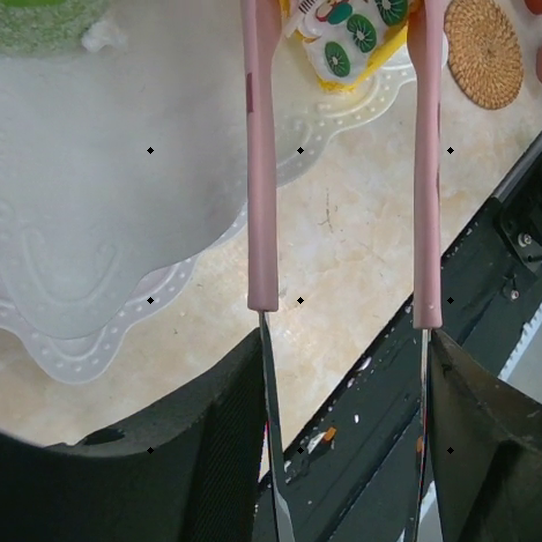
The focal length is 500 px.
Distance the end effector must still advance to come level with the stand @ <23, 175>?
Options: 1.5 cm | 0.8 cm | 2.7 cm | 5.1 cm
2.7 cm
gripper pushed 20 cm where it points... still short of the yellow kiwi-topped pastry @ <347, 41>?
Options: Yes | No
No
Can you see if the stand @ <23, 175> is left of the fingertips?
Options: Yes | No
Yes
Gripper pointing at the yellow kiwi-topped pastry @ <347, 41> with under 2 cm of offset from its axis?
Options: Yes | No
No
